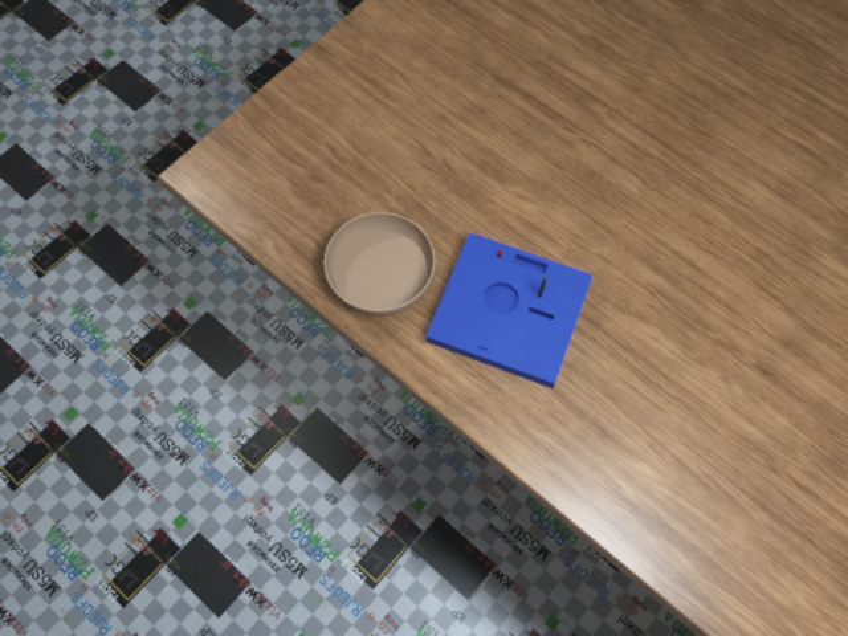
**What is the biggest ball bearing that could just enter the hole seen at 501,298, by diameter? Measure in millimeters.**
43

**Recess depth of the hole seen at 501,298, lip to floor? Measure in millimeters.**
11

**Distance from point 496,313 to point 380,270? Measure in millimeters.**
151

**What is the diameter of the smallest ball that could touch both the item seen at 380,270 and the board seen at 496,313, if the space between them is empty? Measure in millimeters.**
19

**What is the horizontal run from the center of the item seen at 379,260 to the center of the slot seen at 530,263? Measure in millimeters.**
183

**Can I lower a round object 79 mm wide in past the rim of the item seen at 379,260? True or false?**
true

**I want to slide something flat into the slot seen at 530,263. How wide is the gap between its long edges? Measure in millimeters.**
13

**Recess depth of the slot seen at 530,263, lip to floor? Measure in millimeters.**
12

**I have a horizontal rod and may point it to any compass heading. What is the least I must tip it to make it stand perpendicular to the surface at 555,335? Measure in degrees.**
90

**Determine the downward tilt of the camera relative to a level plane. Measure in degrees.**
67

